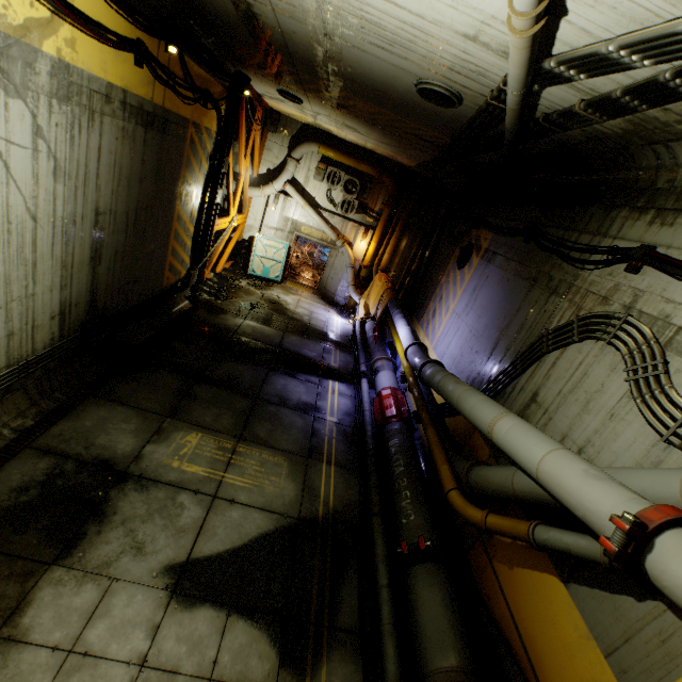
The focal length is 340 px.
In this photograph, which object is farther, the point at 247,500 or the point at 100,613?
the point at 247,500

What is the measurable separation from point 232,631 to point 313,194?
16030 mm

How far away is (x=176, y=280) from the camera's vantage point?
35.0ft

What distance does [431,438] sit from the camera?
643 cm

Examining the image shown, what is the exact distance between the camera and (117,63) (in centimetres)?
544

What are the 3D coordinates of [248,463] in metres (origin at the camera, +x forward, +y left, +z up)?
(6.64, 1.79, -2.37)

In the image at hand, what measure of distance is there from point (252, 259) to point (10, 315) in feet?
39.0

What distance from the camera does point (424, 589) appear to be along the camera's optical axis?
192 inches

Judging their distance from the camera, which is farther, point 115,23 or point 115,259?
point 115,259

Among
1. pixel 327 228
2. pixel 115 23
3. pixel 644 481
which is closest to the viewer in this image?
pixel 644 481

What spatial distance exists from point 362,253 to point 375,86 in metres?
10.2

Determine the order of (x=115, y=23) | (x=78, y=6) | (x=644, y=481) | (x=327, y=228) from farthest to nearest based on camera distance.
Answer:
(x=327, y=228) > (x=115, y=23) > (x=78, y=6) > (x=644, y=481)

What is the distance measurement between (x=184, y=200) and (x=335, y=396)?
6872 millimetres

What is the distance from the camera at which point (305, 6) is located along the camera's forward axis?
4664 mm

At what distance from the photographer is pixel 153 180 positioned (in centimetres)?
757

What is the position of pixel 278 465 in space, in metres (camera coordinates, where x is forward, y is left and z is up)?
(6.86, 1.25, -2.50)

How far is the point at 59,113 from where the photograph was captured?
4719 mm

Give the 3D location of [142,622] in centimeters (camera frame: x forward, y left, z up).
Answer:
(401, 234, -332)

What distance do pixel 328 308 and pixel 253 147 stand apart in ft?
26.4

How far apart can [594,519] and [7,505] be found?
22.5 feet

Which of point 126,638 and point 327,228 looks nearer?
point 126,638

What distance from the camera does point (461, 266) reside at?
33.9 ft

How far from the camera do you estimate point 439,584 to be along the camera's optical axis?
16.2 feet
